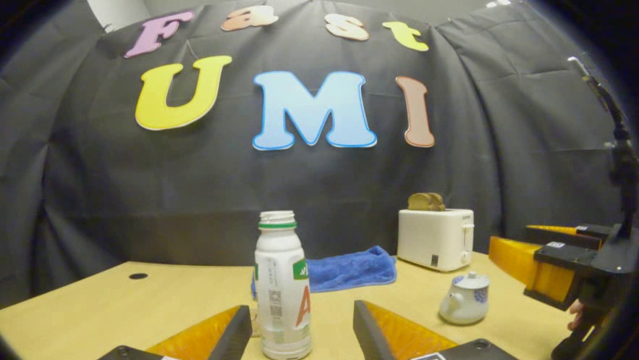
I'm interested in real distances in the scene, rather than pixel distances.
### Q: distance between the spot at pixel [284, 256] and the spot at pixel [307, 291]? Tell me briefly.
roughly 54 mm

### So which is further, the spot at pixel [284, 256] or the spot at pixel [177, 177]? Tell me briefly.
Probably the spot at pixel [177, 177].

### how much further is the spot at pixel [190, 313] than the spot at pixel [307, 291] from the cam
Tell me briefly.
Around 93 mm, I think.

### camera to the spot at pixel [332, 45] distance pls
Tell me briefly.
746 mm or so.

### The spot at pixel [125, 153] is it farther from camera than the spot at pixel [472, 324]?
Yes

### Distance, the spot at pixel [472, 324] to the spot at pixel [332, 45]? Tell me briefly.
Straight line: 987 mm.

